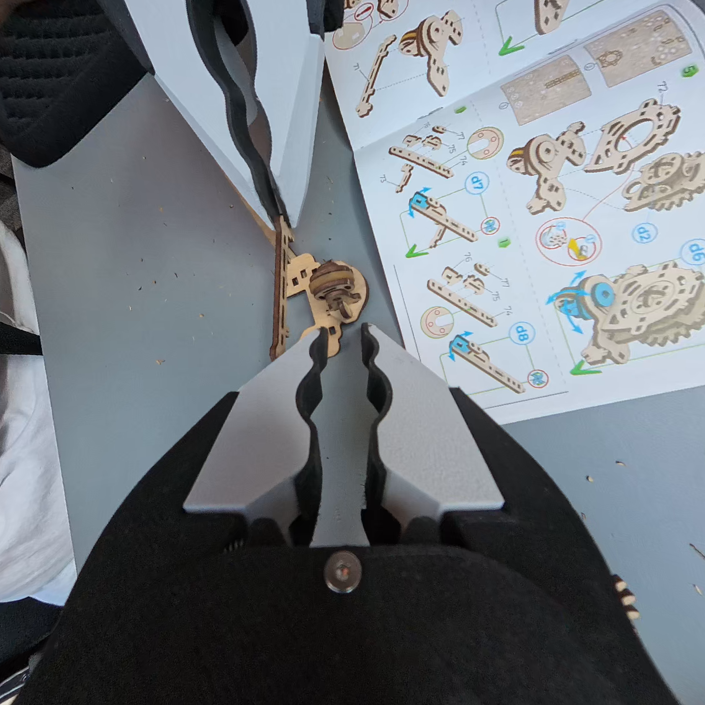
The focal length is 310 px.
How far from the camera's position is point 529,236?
135 millimetres

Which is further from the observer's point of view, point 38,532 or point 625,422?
point 38,532

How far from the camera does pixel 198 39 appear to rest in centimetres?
10.3

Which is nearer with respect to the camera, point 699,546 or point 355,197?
point 699,546

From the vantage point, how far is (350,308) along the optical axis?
0.152 metres

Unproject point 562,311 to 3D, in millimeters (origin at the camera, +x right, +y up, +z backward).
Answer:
(87, 17, -130)

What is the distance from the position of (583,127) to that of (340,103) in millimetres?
112

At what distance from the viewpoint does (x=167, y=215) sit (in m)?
0.205

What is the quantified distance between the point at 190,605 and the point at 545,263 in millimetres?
157

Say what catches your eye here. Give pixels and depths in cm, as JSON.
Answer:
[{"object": "plate", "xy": [299, 277], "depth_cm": 16.5}]

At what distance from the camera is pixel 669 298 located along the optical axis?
12.0 cm

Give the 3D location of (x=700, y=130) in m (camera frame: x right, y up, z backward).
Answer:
(0.131, 0.084, -0.119)

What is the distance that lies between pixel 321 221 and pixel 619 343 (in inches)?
5.80

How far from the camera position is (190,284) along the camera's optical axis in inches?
7.66

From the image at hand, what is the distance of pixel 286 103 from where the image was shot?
0.362 feet

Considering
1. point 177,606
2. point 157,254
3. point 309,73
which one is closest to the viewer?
point 177,606

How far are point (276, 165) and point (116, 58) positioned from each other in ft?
0.681

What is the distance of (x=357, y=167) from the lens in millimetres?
159
